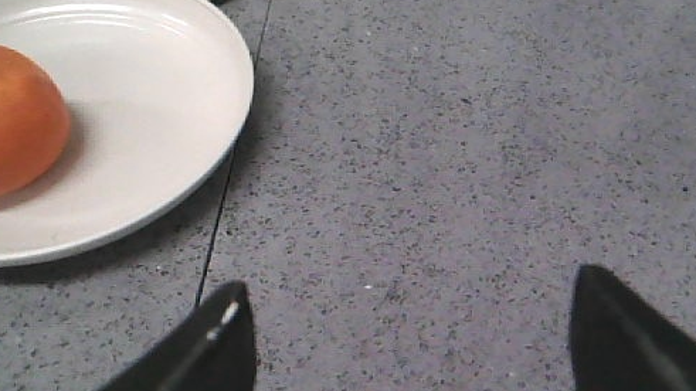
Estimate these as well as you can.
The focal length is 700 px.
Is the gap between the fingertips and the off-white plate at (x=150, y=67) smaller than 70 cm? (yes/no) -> yes
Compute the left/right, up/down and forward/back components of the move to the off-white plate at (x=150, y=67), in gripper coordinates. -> left 14.9 cm / down 3.2 cm / forward 28.4 cm
